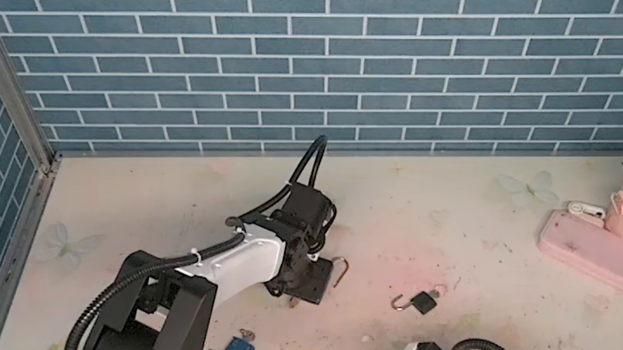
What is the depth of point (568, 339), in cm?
98.9
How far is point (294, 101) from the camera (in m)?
1.18
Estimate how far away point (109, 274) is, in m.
1.06
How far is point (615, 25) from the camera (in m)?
1.06
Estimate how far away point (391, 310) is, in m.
1.02
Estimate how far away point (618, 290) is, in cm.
103.9
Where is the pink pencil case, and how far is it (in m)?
(589, 247), 1.076 m
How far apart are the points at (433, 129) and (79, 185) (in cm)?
68.6
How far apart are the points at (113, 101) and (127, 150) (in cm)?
12.0
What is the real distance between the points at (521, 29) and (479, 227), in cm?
34.3
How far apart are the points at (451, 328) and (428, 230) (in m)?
0.20
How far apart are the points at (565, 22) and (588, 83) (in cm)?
14.6
